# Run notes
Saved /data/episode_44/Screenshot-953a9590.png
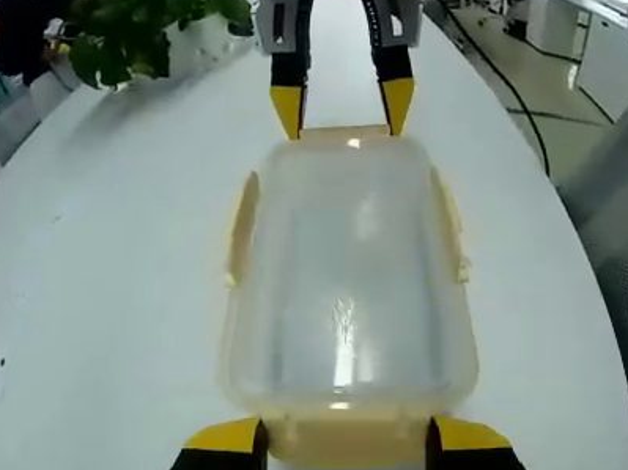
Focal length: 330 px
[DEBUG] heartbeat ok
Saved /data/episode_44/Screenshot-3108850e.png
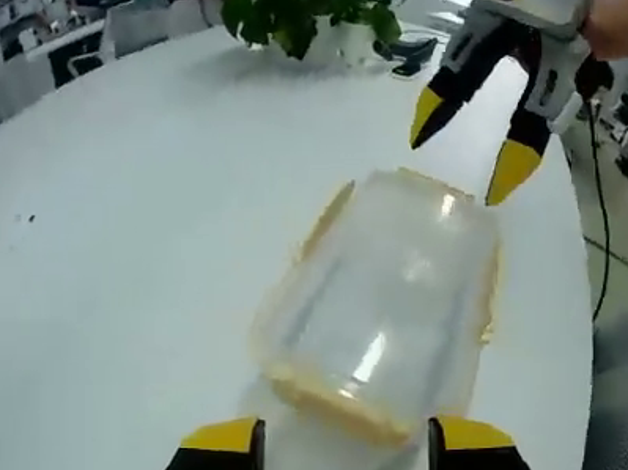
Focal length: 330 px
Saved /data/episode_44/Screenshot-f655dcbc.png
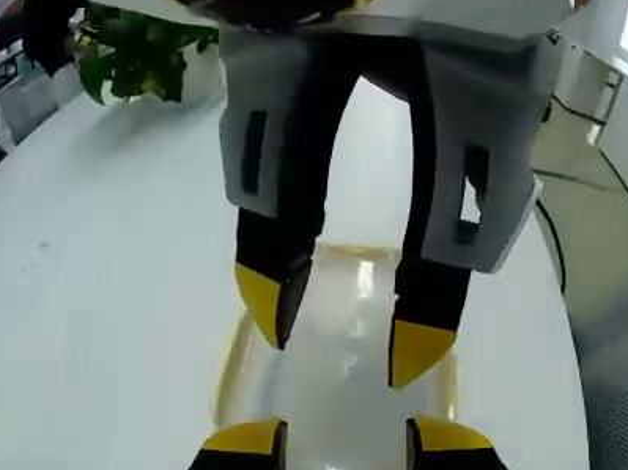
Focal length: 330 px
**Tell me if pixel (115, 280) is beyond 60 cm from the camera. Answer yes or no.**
No

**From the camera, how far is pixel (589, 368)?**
About 20.7 cm

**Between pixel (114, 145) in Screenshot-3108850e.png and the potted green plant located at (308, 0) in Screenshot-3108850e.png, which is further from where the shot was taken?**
The potted green plant located at (308, 0) in Screenshot-3108850e.png

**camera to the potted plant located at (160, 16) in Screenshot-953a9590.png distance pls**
About 44.5 cm

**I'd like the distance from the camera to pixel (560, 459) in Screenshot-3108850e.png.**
About 15.0 cm

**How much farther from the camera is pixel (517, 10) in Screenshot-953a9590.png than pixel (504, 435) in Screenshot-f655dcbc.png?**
246.1 cm

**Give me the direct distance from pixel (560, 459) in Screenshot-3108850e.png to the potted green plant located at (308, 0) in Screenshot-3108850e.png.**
About 71.1 cm

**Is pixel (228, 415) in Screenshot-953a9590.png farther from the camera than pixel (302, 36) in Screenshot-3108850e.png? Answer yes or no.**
No

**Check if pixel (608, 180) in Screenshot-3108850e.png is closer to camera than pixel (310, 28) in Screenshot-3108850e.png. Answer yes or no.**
No

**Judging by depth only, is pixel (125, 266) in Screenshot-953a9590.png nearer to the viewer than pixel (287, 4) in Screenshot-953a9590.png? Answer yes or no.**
No

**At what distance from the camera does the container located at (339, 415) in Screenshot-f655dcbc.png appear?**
About 20.0 cm

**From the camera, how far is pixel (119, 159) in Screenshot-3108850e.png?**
About 36.9 cm

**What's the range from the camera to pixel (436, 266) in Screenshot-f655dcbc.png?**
About 9.3 cm

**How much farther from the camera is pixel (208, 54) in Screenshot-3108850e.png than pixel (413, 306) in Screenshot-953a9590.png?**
52.3 cm

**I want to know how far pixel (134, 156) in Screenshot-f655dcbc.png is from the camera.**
About 47.4 cm

